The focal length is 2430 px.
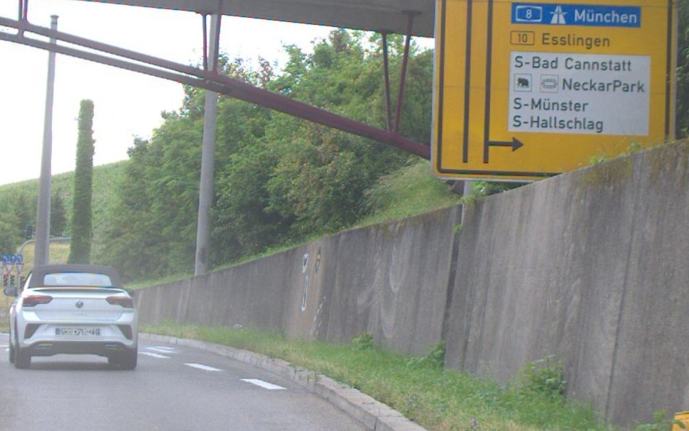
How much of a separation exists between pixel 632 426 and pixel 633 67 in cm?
973

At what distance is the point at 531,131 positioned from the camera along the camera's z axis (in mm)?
27481

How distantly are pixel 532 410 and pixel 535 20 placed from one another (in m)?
7.84

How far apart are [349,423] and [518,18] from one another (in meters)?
6.41

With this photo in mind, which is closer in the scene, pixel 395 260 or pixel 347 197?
pixel 395 260

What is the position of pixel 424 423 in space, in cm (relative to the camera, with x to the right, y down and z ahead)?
(71, 184, 2160)

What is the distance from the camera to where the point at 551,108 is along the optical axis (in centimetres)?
2750

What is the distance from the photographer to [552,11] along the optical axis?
27.6 m

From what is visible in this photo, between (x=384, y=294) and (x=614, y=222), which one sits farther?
(x=384, y=294)

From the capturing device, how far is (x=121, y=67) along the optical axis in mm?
44886

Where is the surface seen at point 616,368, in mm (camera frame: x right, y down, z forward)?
(2192, 1229, 19704)

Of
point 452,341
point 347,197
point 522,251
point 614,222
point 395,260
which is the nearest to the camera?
point 614,222

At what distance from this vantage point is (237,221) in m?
65.0

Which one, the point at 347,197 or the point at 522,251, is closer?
the point at 522,251

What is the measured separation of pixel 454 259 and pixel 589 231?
9.28m

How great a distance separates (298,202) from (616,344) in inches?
1523

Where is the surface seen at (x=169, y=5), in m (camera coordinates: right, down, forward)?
(-3.28, -3.90, 45.49)

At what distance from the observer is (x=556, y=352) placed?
22.7 m

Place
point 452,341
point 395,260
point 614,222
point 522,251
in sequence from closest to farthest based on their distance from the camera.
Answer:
1. point 614,222
2. point 522,251
3. point 452,341
4. point 395,260

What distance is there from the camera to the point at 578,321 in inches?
860

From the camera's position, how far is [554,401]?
2081 centimetres

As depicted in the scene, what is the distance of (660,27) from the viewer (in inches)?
1086

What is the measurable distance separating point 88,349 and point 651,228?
16274 millimetres
